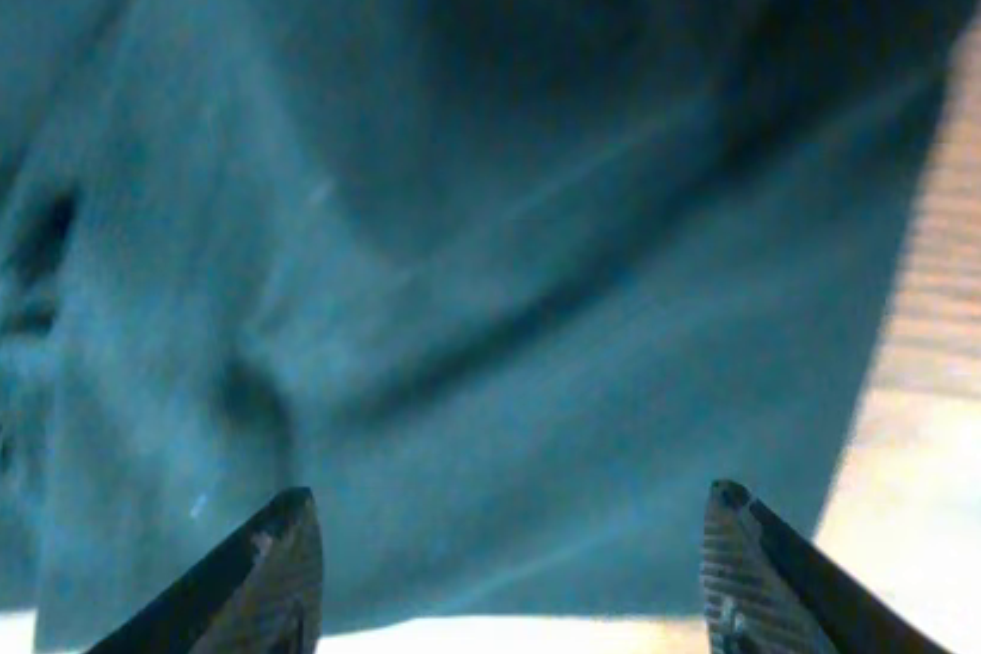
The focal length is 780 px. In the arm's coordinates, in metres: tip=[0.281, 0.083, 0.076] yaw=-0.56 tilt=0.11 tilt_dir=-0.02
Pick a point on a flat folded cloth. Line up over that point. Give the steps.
Flat folded cloth: pixel (514, 242)
Where the gripper would land: (470, 275)
Gap right in the image ≈ 0.010 m
Gap up in the image ≈ 0.009 m
Image right, in the arm's axes = (cos(yaw), sin(yaw)) = (cos(-0.56), sin(-0.56)) = (0.847, -0.531)
Image up, in the arm's axes = (-sin(yaw), cos(yaw)) = (0.531, 0.847)
Move = gap right · image right + gap up · image up = 0.010 · (0.847, -0.531) + 0.009 · (0.531, 0.847) = (0.013, 0.002) m
New position = tip + move = (0.281, 0.083) + (0.013, 0.002) = (0.294, 0.085) m
Distance to move = √(0.013² + 0.002²) = 0.013 m
Lined up already (within 0.02 m)? 0.013 < 0.02, so yes
